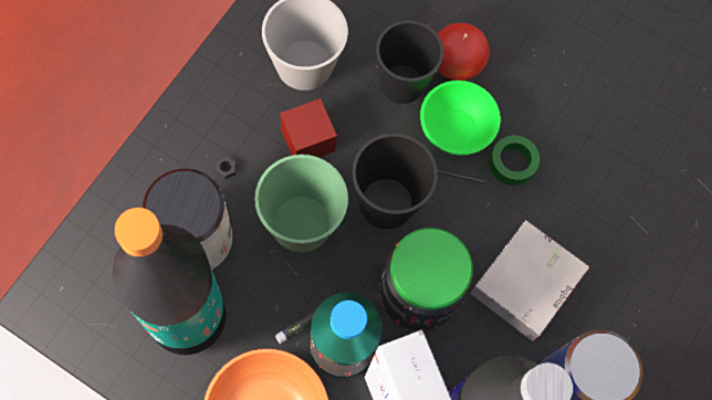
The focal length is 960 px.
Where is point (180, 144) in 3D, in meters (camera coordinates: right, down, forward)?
(-0.182, -0.058, 0.986)

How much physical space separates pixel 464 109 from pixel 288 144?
7.49 inches

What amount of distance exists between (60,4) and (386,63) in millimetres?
445

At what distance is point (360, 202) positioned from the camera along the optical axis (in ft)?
2.999

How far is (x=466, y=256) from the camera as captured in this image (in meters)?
0.857

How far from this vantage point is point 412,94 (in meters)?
0.984

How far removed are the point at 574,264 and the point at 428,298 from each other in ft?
0.576

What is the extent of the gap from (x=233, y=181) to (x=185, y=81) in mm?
126

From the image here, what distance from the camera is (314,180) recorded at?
937 mm

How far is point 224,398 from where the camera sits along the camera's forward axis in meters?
0.897

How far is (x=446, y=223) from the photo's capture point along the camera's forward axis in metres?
0.975

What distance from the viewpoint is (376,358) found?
0.791 meters

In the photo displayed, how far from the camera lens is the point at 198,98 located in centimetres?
100.3

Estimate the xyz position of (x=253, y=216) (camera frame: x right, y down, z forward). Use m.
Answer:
(-0.104, 0.016, 0.967)

